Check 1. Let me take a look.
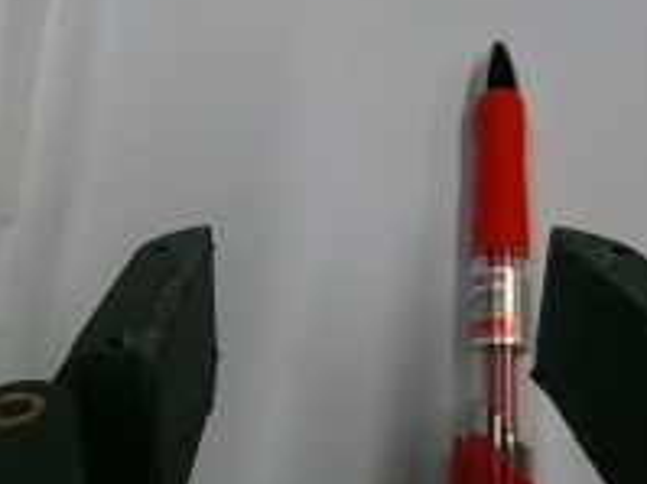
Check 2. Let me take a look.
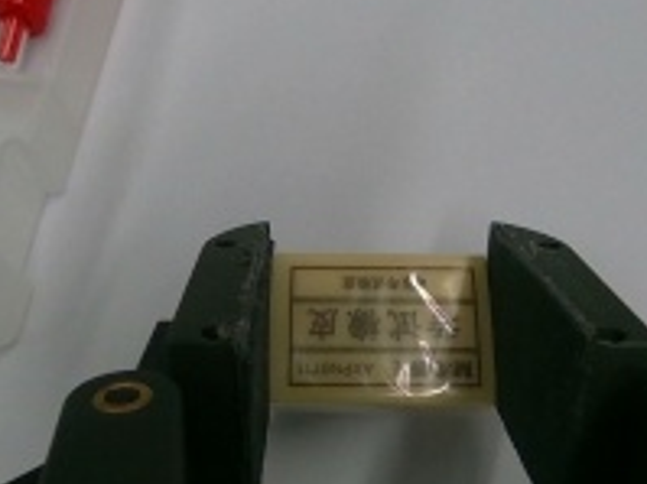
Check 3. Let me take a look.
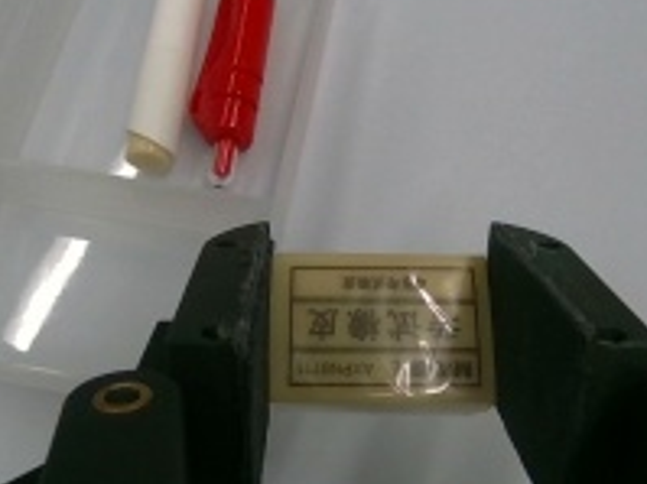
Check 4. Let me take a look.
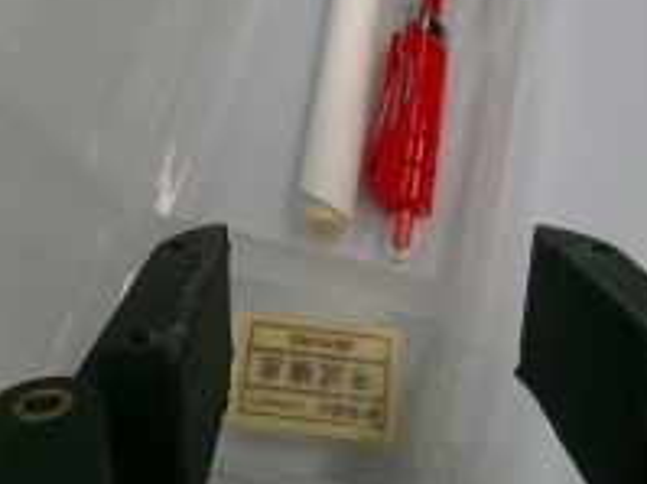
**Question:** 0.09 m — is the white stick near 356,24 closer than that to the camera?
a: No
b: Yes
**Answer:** a

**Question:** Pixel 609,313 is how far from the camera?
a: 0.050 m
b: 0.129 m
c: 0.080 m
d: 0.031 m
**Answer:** c

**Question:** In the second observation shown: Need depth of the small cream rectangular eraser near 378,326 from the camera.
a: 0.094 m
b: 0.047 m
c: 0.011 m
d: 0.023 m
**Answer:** a

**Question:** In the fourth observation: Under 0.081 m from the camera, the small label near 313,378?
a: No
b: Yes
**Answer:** a

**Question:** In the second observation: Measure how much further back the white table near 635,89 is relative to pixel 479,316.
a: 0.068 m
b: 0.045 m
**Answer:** b

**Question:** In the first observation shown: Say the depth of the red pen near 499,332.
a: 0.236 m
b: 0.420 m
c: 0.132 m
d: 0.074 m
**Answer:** c

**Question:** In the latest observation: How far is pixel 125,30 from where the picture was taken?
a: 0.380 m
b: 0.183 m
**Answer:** b

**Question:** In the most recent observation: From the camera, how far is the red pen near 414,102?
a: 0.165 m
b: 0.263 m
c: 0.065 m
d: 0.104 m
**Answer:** a

